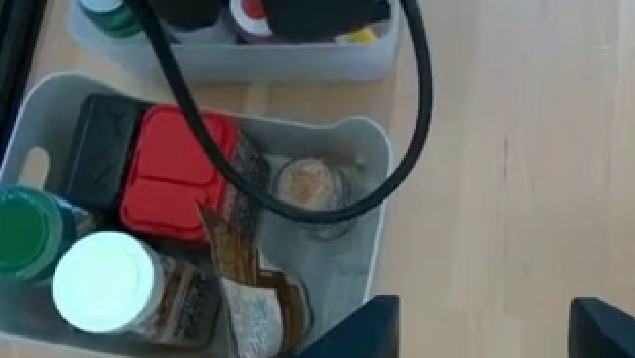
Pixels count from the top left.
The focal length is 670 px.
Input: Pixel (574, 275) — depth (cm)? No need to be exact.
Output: 38 centimeters
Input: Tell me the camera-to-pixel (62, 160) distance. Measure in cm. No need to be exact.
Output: 39 centimeters
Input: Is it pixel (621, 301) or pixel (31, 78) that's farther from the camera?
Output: pixel (31, 78)
